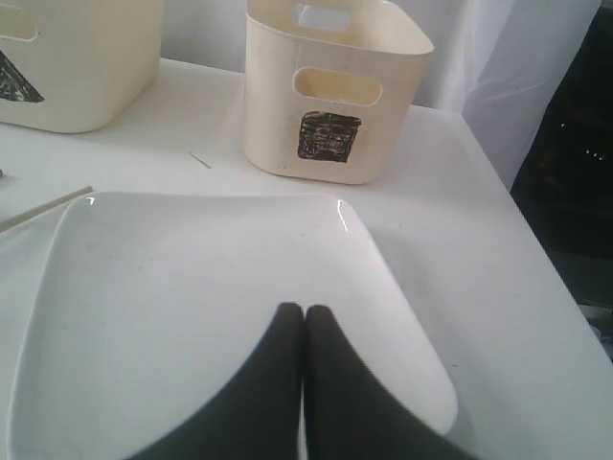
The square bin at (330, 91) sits 20.5 inches from the camera.
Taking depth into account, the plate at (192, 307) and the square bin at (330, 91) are 11.5 inches apart.
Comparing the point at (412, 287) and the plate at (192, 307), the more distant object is the point at (412, 287).
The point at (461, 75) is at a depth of 29.9 inches.
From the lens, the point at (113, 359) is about 11.5 inches away.
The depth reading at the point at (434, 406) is 11.5 inches.
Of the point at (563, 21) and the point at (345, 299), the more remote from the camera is the point at (563, 21).
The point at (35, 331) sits 11.6 inches from the camera.
